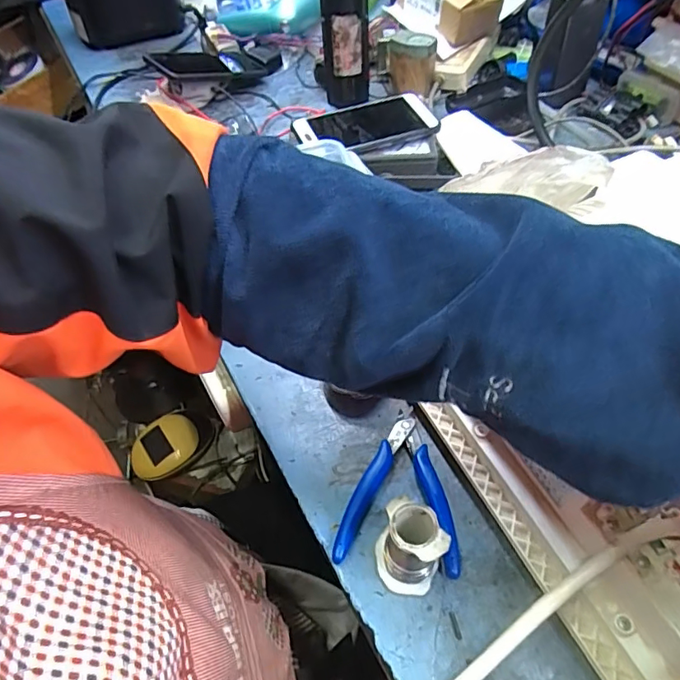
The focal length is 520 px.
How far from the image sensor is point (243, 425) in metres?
0.48

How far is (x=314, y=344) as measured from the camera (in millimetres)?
238

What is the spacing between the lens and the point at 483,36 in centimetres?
74.1

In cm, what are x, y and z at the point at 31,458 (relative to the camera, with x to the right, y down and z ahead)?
(-13.9, 5.3, 23.4)

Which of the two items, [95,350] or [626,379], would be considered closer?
[626,379]

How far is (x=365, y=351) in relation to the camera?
22.1 cm

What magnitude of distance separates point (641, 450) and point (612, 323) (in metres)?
0.04

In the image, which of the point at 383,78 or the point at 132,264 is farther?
the point at 383,78

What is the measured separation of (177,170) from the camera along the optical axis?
22.5 centimetres

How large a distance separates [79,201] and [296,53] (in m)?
0.77

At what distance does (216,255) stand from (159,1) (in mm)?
869

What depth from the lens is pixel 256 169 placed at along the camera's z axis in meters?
0.24

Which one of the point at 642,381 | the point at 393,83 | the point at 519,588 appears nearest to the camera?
the point at 642,381

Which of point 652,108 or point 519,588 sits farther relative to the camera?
point 652,108

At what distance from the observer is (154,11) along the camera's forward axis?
0.88 m

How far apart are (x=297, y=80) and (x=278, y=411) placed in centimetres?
61.3

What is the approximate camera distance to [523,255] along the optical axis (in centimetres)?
19.5

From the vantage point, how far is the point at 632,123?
2.116ft

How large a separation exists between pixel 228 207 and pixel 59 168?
0.219 ft

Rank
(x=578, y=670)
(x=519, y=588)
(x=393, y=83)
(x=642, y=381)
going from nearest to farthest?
(x=642, y=381), (x=578, y=670), (x=519, y=588), (x=393, y=83)

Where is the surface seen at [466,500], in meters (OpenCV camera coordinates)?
(0.089, 0.112, 0.363)

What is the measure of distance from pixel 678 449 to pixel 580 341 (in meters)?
0.05

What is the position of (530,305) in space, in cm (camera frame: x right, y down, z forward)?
(6.9, -1.3, 18.7)
